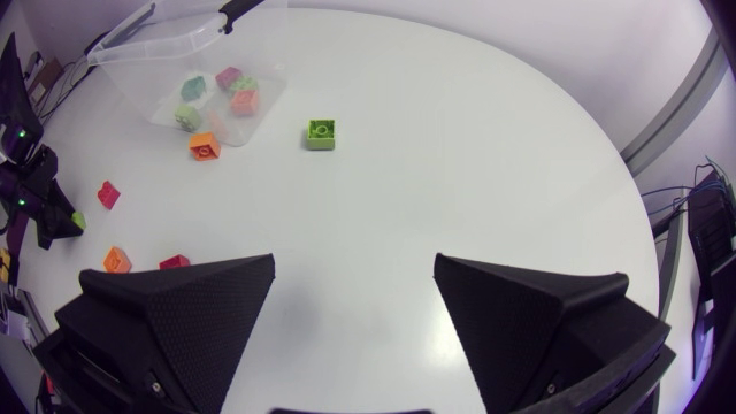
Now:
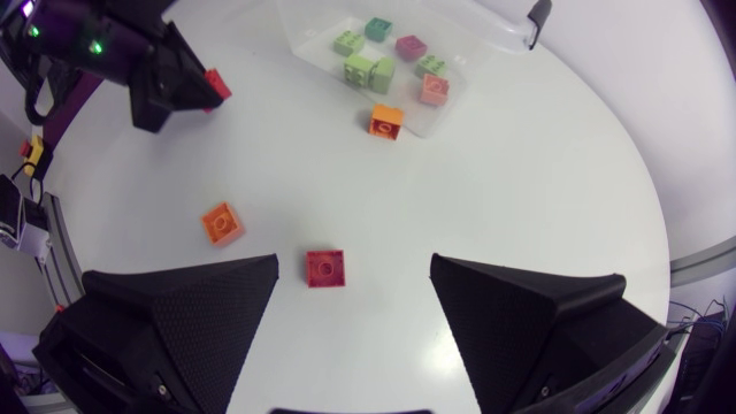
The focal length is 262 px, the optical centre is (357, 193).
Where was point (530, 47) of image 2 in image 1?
[227, 31]
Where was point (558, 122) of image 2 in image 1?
[398, 75]
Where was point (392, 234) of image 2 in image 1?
[223, 233]
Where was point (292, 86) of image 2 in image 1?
[150, 147]
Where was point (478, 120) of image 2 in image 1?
[297, 109]
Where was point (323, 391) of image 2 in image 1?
hidden
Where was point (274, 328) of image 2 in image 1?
hidden
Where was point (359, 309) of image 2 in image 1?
hidden
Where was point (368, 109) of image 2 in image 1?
[200, 142]
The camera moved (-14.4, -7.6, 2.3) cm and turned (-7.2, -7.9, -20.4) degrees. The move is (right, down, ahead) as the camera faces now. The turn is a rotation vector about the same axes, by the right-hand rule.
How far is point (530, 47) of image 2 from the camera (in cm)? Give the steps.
Same point in image 1: (227, 31)
Lens distortion: too large to triangulate
Estimated depth ≈ 13.0 cm
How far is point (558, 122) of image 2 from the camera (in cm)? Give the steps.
Same point in image 1: (398, 75)
Lens distortion: too large to triangulate
Estimated depth ≈ 32.6 cm
